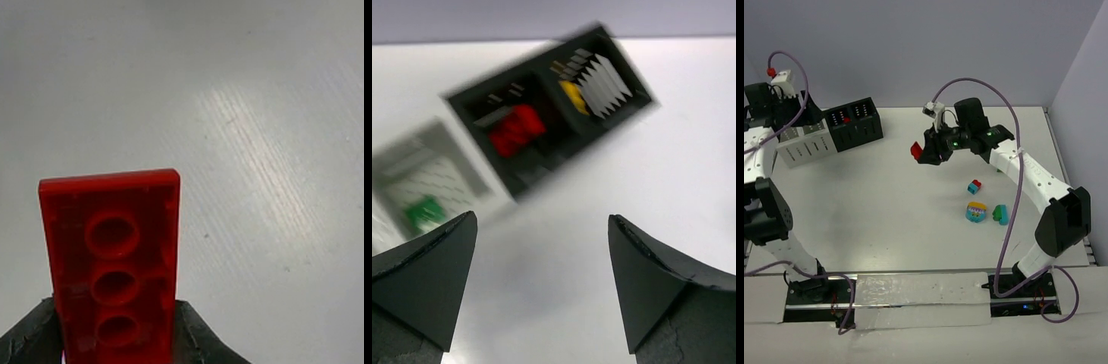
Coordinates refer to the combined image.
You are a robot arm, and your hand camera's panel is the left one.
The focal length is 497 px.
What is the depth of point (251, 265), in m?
0.361
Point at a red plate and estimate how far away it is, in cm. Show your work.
Location: (110, 258)
Edge pixels: (53, 278), (177, 268)
Size in the image = √((177 - 53)² + (278 - 268)²) = 124 px
True size ≈ 3.1 cm
Distance = focal length × true size / size in the image = 497 × 3.1 / 124 = 12.4 cm
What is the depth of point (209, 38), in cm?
39.7
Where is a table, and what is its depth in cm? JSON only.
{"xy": [351, 138], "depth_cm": 35.2}
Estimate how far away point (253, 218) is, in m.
0.366
